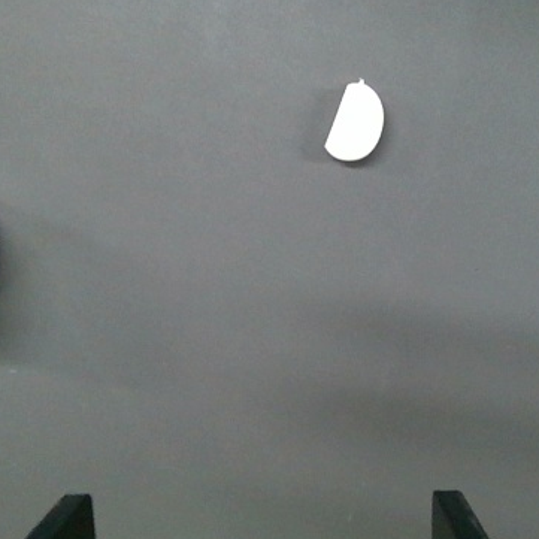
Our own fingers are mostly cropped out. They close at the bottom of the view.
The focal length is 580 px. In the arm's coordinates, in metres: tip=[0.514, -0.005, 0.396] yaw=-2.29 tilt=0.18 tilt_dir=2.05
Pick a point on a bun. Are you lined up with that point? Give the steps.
Bun: pixel (353, 120)
Where the gripper would land: (318, 270)
Gap right in the image ~ 0.032 m
Gap up in the image ~ 0.135 m
Image right, in the arm's axes = (cos(yaw), sin(yaw)) = (cos(-2.29), sin(-2.29)) = (-0.659, -0.752)
Image up, in the arm's axes = (-sin(yaw), cos(yaw)) = (0.752, -0.659)
Move = gap right * image right + gap up * image up = 0.032 * (-0.659, -0.752) + 0.135 * (0.752, -0.659) = (0.080, -0.113) m
Goal = tip + move = (0.514, -0.005) + (0.080, -0.113) = (0.594, -0.118) m
Distance to move = sqrt(0.080**2 + (-0.113)**2) = 0.138 m
Lined up (within 0.02 m)? 0.138 >= 0.02, so no
